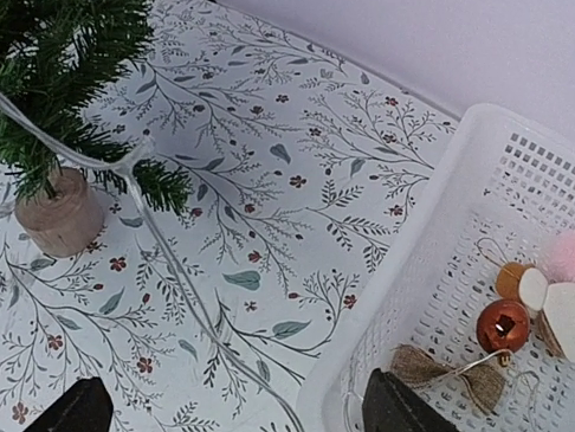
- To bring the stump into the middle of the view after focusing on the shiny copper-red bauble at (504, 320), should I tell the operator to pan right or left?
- left
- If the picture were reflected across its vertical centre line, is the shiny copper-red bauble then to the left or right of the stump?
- left
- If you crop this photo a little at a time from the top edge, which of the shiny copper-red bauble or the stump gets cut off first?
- the stump
